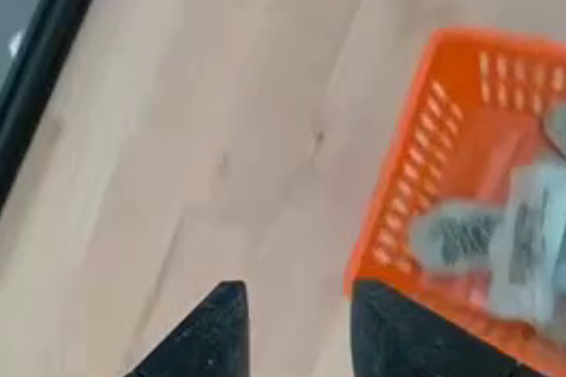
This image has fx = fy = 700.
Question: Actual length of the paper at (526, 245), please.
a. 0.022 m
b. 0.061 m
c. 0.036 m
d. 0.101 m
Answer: b. 0.061 m

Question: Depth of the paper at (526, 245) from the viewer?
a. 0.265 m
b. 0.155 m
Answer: a. 0.265 m

